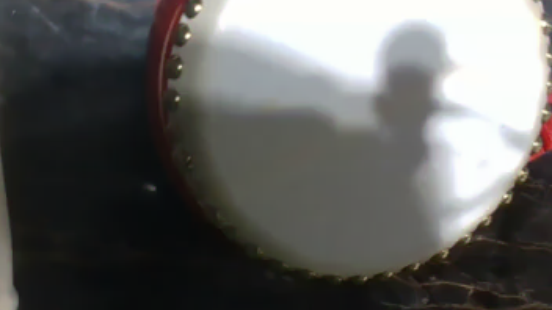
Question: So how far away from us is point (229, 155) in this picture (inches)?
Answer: 11.5 inches

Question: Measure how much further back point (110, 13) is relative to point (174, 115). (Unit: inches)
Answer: 3.5 inches

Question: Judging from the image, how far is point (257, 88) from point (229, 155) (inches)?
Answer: 1.2 inches

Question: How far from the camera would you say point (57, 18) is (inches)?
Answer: 14.7 inches

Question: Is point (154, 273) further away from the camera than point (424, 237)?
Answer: Yes

